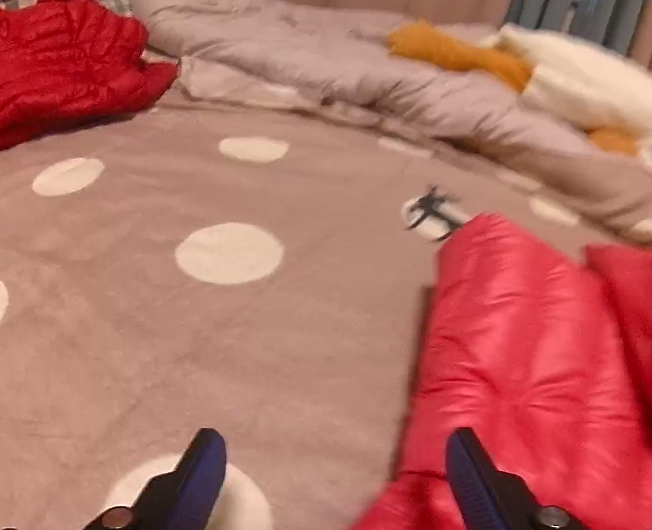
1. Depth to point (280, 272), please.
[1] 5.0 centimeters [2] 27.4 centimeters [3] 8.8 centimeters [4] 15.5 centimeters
[2] 27.4 centimeters
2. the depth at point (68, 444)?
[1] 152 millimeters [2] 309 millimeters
[1] 152 millimeters
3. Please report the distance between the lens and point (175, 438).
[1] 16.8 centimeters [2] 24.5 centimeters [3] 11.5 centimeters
[1] 16.8 centimeters
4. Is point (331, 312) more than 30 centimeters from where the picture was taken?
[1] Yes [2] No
[2] No
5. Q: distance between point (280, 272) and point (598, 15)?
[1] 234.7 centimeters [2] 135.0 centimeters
[2] 135.0 centimeters
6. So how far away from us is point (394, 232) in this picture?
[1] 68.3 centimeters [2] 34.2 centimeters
[2] 34.2 centimeters
